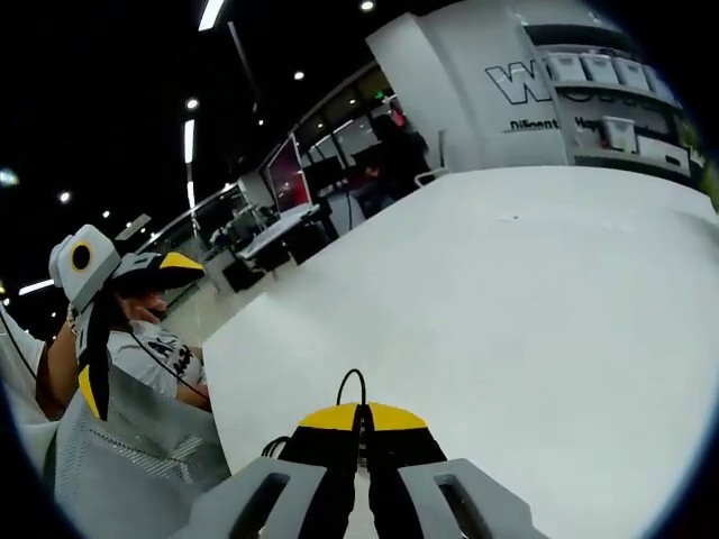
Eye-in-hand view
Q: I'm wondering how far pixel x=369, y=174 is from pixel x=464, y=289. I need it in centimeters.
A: 202.2 centimeters
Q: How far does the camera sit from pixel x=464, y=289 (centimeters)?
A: 28.3 centimeters
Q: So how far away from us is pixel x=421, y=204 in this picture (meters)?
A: 0.699 meters
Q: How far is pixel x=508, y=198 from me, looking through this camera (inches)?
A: 19.1 inches
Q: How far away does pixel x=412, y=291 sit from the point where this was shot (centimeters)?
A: 32.6 centimeters
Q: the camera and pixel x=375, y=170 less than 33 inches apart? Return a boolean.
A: False
